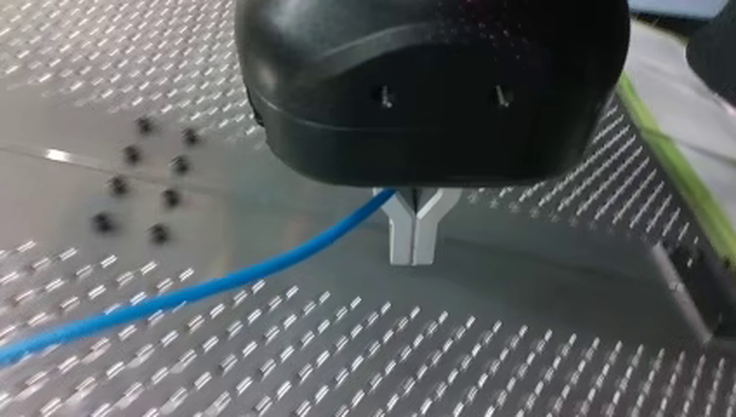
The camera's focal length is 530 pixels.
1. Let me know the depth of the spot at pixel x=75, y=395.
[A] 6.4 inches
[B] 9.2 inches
B
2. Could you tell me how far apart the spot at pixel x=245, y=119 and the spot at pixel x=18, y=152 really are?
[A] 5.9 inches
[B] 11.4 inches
A
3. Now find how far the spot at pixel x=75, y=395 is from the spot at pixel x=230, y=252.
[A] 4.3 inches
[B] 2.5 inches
A
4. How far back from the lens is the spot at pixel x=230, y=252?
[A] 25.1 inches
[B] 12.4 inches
B
